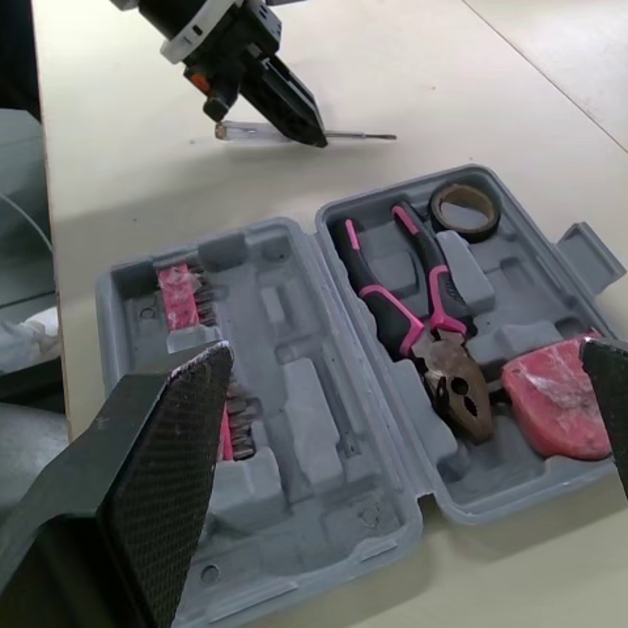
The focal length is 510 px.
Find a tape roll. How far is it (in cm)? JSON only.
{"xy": [454, 196], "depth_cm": 32.7}
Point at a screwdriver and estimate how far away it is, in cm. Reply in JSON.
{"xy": [229, 131], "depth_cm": 37.4}
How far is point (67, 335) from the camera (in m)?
0.288
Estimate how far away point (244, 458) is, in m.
0.232
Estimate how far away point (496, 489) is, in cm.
22.0
